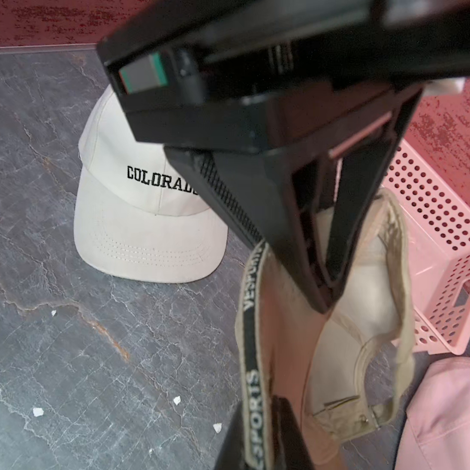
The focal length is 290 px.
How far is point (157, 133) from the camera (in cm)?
7.8
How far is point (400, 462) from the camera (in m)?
0.338
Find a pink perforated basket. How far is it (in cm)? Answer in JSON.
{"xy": [455, 245], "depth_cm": 51.6}
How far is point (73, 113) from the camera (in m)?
0.378
